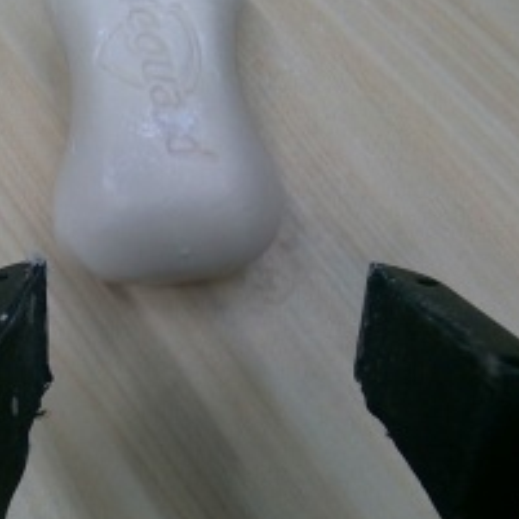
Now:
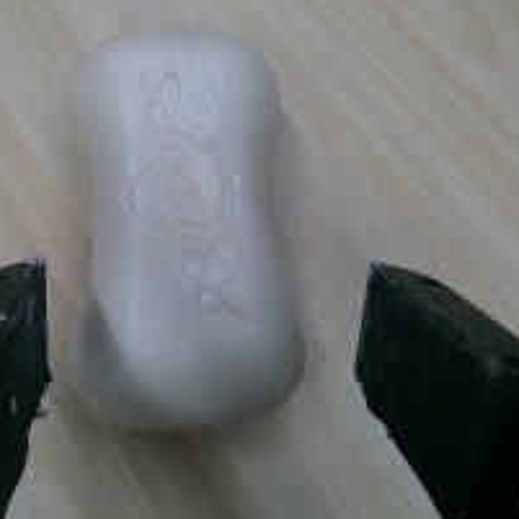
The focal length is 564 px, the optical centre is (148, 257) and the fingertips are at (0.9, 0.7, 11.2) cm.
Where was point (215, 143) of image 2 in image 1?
[180, 5]
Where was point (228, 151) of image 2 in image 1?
[193, 12]
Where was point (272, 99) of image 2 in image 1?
out of view
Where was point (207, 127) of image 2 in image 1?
out of view
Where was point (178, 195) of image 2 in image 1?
[146, 53]
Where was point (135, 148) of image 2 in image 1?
[104, 14]
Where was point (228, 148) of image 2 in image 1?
[193, 10]
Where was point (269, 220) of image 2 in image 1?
[238, 80]
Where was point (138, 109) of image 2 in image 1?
out of view
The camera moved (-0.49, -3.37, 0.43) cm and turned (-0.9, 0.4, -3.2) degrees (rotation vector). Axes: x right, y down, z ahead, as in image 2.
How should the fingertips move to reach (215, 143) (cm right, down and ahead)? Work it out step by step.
Same point in image 1: (180, 5)
Lens distortion: small
Without the rotation = (180, 5) rotated by (0.9, -0.4, 3.2) degrees = (191, -3)
Disparity in y = -3 − 143 = -146 px
Pixels from centre = -3 − 257 = -260 px
Depth = (focal length × move down − pixels from centre × move ahead) / disparity = (564 × (-3.37) − (-260) × 0.43) / (-146) = (-1900.68 − (-111.8)) / (-146) = -1788.88 / (-146) = 12.3 cm
Right of the camera = (x − centre x) × depth / focal length = (215 − 148) × 12.3 / 564 = 1.5 cm
Down from the camera = (y − centre y) × depth / focal length = (143 − 257) × 12.3 / 564 = -2.5 cm
From the fingertips = (right, down, depth) − fingertips = (1.5, -2.5, 12.3) − (0.9, 0.7, 11.2) = (0.6, -3.2, 1.1) cm
Between the fingers? no
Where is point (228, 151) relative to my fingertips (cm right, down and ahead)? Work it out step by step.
Same point in image 1: (193, 12)
Lens distortion: small
Without the rotation = (193, 12) rotated by (0.9, -0.4, 3.2) degrees = (203, 4)
Disparity in y = 4 − 151 = -147 px
Pixels from centre = 4 − 257 = -253 px
Depth = (focal length × move down − pixels from centre × move ahead) / disparity = (564 × (-3.37) − (-253) × 0.43) / (-147) = (-1900.68 − (-108.79)) / (-147) = -1791.89 / (-147) = 12.2 cm
Right of the camera = (x − centre x) × depth / focal length = (228 − 148) × 12.2 / 564 = 1.7 cm
Down from the camera = (y − centre y) × depth / focal length = (151 − 257) × 12.2 / 564 = -2.3 cm
From the fingertips = (right, down, depth) − fingertips = (1.7, -2.3, 12.2) − (0.9, 0.7, 11.2) = (0.8, -3.0, 1.0) cm
Between the fingers? no
